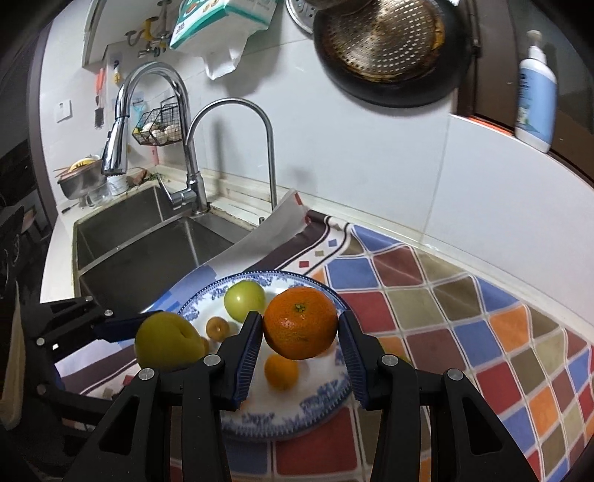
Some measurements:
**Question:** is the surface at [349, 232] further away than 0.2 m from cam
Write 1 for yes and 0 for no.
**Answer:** 1

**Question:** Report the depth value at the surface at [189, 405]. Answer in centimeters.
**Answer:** The surface at [189, 405] sits about 5.2 cm away.

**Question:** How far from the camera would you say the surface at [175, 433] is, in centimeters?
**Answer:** I'd estimate 14.5 cm.

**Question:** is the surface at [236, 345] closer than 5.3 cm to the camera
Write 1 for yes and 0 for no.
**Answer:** 0

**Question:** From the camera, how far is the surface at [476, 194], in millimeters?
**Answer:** The surface at [476, 194] sits about 234 mm away.

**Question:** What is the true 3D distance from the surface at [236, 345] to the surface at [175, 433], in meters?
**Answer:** 0.172 m

